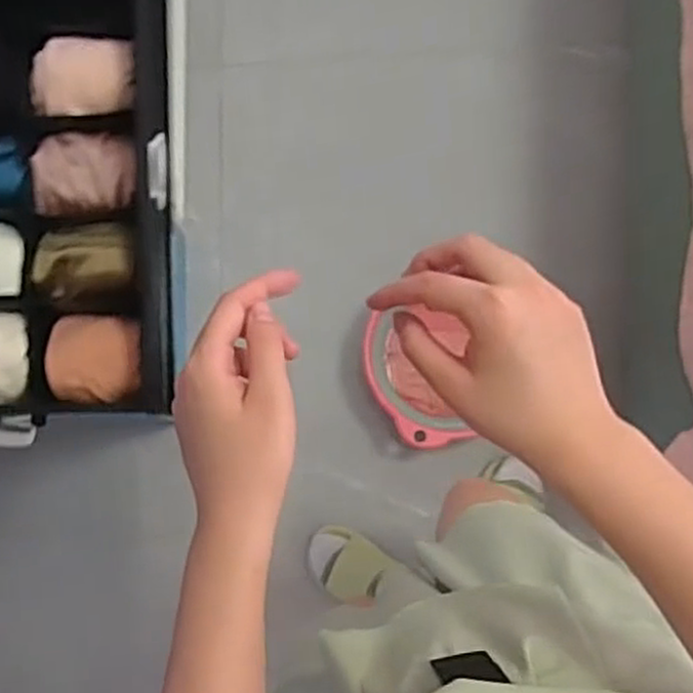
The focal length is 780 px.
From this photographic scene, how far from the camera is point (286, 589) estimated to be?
1.315 meters

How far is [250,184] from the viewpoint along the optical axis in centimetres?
141.2

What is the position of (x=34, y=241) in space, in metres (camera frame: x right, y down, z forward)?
(-0.205, -0.068, 0.508)

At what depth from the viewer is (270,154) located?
1414mm

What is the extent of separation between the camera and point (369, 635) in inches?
19.65

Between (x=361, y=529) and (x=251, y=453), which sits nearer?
(x=251, y=453)

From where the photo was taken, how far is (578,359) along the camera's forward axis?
396 millimetres

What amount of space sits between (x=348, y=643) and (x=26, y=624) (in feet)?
4.071

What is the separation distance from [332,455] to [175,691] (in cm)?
106.5

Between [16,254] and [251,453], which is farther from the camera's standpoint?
[16,254]

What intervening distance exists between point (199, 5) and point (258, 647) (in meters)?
1.279

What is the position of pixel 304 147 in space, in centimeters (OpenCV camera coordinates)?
(-8.0, -32.9, 141.5)

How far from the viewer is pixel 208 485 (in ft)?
1.196

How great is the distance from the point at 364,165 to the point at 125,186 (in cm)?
95.0

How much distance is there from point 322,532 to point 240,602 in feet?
3.154

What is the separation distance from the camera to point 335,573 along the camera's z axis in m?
1.280

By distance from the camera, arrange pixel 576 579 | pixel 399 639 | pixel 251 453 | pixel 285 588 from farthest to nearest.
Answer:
pixel 285 588 → pixel 576 579 → pixel 399 639 → pixel 251 453

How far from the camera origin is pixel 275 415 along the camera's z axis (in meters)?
0.356

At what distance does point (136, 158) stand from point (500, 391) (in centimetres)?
26.6

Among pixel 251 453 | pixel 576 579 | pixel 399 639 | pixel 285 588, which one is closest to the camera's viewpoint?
pixel 251 453

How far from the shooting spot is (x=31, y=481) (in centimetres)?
148.6

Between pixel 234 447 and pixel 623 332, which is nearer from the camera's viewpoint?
pixel 234 447

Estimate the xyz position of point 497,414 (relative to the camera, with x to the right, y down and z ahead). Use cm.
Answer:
(7.1, 3.5, 39.2)
